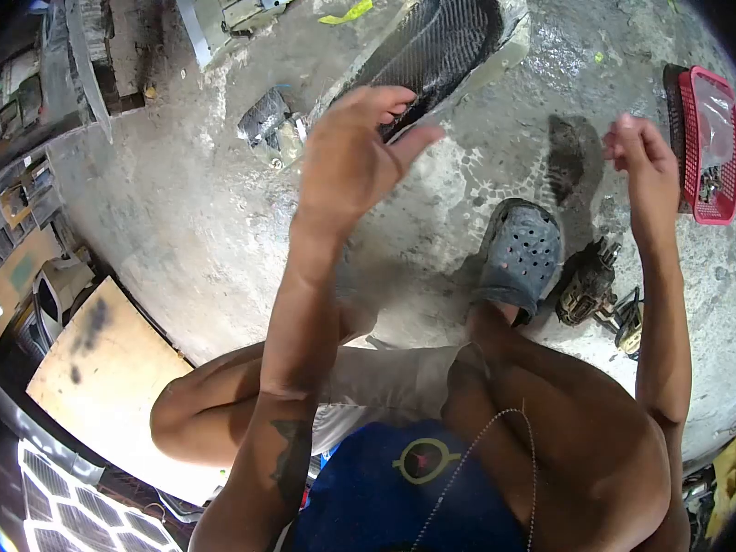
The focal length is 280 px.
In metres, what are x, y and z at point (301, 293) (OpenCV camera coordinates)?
(-0.059, 0.015, 0.247)

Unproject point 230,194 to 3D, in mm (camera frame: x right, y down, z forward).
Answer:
(-294, -179, 543)

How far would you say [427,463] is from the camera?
19.8cm

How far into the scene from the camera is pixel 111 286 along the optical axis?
1.211 meters

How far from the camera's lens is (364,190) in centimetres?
20.6

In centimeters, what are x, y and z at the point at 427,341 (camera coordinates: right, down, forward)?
(13.5, 14.7, 62.1)

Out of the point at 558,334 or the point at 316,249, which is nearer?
the point at 316,249

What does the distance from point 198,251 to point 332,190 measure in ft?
2.358

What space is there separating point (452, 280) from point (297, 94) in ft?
1.342

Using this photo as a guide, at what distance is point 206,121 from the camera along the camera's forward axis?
431 millimetres

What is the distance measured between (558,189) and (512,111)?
0.123m

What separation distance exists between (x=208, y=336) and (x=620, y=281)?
1.504 meters

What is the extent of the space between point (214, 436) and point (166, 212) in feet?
2.285

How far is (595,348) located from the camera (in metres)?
0.450

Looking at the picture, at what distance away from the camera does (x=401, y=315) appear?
602mm

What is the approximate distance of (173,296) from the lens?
1.065m

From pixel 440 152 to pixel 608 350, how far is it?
21.37 inches

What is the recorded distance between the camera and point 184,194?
601 millimetres

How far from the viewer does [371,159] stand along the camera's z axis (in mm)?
197
